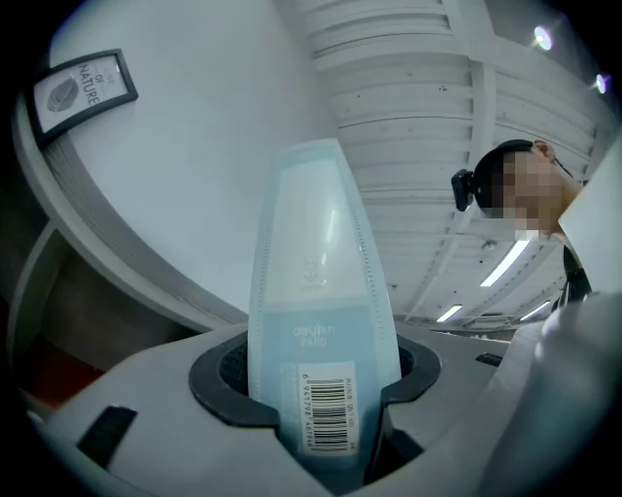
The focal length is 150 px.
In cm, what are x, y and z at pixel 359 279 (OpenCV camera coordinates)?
(2.6, 1.7, 7.9)

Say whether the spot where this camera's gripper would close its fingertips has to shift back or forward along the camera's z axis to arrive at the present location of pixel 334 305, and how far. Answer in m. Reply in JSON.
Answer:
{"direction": "back", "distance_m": 0.034}

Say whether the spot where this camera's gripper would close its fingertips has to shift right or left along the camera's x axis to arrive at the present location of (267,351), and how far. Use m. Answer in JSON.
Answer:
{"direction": "left", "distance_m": 0.033}

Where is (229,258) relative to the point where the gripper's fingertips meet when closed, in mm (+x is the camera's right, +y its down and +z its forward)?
(-230, -26, 251)

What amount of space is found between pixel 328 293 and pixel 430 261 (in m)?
2.705

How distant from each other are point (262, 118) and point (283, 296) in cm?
59.8

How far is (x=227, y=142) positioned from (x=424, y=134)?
1537mm

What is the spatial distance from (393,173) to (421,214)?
2.073ft

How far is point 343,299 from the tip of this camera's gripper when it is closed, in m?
0.043

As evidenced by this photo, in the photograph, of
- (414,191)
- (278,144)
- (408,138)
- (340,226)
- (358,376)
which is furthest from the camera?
(414,191)

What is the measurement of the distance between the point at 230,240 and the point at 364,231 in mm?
372

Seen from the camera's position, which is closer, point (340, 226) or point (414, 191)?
point (340, 226)

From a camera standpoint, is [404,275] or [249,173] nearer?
[249,173]

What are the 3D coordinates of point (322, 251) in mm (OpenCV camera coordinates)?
(6, 2, 89)

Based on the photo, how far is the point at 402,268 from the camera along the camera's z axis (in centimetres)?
237.1

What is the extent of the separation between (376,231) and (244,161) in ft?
6.386

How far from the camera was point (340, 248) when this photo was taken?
8.8cm

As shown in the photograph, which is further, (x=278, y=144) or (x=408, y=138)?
(x=408, y=138)

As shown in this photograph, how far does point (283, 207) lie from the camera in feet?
0.334

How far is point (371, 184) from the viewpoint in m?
1.493

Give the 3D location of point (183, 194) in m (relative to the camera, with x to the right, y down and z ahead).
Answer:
(-0.274, -0.114, 0.240)

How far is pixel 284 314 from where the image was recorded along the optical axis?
77mm

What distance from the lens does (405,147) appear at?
1.071m

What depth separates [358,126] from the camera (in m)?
1.080

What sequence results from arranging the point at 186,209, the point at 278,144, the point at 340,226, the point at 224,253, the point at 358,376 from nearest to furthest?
the point at 358,376
the point at 340,226
the point at 186,209
the point at 224,253
the point at 278,144

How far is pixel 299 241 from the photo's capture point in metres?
0.093

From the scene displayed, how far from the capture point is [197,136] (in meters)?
0.238
